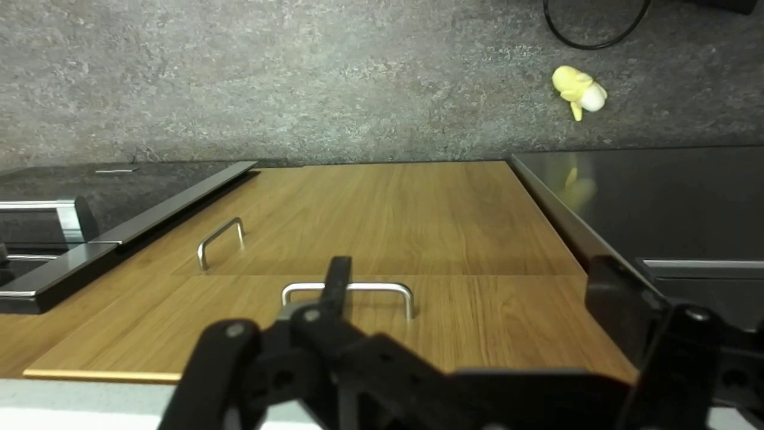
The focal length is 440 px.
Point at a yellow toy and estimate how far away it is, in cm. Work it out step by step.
Position in the image: (582, 91)
Edge pixels: (565, 66), (594, 111)
Size in pixels = sqrt((594 - 565)**2 + (111 - 66)**2) = 54 px
Real size ~ 11.3 cm
Depth = focal length * real size / size in pixels = 440 * 11.3 / 54 = 92.1 cm
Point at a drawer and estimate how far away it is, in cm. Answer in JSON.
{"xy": [494, 321], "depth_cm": 33.5}
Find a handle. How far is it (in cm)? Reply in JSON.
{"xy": [240, 227], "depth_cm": 58.1}
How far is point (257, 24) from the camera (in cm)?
98.6
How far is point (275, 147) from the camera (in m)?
1.07
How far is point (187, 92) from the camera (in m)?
1.05
